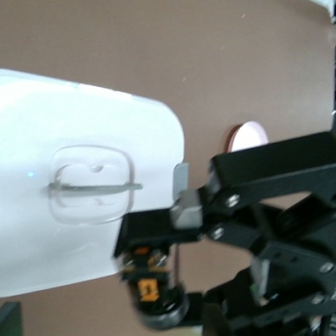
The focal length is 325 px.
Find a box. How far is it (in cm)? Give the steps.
Pixel: (28, 221)
Opposite edges: (33, 290), (72, 83)
Apparent span = √((72 - 33)² + (290 - 83)²) = 211 px
True span ≈ 23.7 cm
Distance from the camera = focal length × true span / apparent span = 325 × 23.7 / 211 = 36.5 cm
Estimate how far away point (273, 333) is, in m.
0.261
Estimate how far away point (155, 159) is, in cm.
45.6
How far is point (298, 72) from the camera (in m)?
1.007
